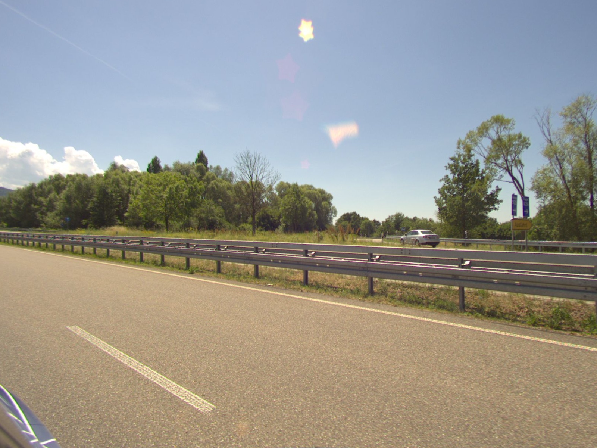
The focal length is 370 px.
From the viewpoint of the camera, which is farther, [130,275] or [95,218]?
[95,218]

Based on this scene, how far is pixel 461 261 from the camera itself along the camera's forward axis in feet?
21.7

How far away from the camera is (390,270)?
289 inches

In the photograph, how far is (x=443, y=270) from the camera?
6.58m

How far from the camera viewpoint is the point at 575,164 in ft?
84.6

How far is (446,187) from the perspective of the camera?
35.2m

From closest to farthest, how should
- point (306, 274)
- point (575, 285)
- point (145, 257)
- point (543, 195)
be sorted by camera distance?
point (575, 285), point (306, 274), point (145, 257), point (543, 195)

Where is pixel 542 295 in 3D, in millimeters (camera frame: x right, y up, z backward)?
(4402, -1251, -6546)

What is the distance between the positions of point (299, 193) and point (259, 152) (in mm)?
24117

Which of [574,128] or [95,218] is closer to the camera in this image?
[574,128]

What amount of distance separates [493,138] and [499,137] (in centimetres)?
43

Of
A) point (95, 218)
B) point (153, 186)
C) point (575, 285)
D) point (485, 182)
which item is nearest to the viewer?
point (575, 285)

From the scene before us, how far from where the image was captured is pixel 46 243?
27.8 metres

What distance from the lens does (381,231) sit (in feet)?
92.6

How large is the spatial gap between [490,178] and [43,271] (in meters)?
30.7

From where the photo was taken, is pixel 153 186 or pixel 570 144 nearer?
pixel 570 144

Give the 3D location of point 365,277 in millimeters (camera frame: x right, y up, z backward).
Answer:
(1683, -1296, -9203)

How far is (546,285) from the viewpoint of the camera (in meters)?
5.43

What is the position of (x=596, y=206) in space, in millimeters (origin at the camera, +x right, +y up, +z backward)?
(19167, 1111, -23176)

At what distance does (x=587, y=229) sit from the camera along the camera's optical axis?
74.7 feet

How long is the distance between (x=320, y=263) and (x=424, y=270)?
2.63 metres

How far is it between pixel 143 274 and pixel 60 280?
2.04 meters

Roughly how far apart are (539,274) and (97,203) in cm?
8729
